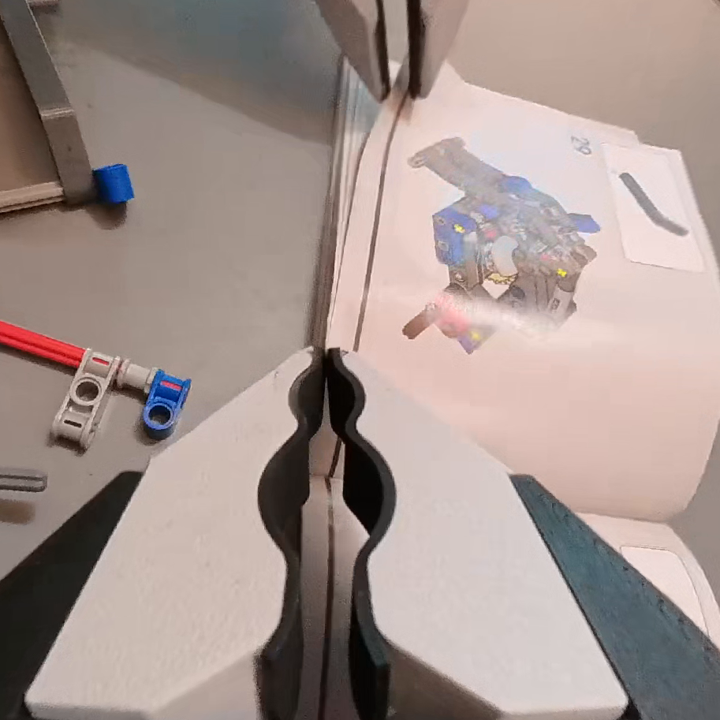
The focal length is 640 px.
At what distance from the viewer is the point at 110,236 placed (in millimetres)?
162

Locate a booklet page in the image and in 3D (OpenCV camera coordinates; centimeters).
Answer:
[536,374], at (4.5, 0.5, 16.6)

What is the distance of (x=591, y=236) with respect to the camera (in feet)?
0.62

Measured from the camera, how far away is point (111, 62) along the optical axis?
18.2cm

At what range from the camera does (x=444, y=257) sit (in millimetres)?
171

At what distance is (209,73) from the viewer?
0.19 m

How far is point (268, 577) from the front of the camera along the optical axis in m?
0.07

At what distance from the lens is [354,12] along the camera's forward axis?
0.17m

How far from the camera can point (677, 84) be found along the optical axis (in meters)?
0.25
